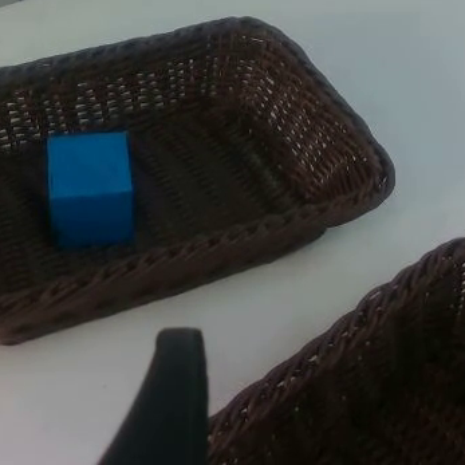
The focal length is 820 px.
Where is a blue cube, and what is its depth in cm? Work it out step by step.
Pixel: (90, 188)
Opposite edges: (87, 134), (94, 245)
Size in pixels = √((94 − 87)² + (245 − 134)²) = 111 px
True size ≈ 7.0 cm
Distance = focal length × true size / size in pixels = 820 × 7.0 / 111 = 51.7 cm
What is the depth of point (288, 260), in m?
0.532
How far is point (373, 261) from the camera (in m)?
0.533
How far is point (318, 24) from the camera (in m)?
0.711
